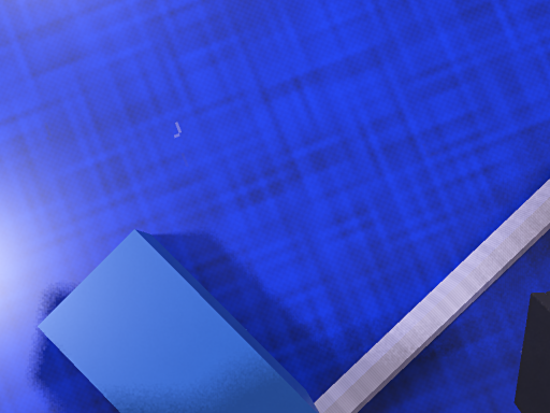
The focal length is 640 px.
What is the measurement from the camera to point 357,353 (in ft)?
0.464

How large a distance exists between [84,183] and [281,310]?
0.052 metres

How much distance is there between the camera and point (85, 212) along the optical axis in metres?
0.139

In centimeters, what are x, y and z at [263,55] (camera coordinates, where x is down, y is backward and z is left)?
(-3.4, -14.5, 0.3)

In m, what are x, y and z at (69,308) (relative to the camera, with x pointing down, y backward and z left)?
(0.018, -0.113, 0.037)

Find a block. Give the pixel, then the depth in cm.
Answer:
(179, 364), 11.3 cm

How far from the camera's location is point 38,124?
14.0cm

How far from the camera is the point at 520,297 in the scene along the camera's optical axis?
145mm

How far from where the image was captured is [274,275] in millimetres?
141

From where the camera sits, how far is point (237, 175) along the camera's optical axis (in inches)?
5.62

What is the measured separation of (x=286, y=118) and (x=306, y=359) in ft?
0.176

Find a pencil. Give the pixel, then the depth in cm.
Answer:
[459,290], 13.7 cm

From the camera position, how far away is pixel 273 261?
0.465 feet

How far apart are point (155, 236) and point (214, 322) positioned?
0.033 meters

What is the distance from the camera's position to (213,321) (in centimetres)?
11.4

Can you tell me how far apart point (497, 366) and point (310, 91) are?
2.86 inches
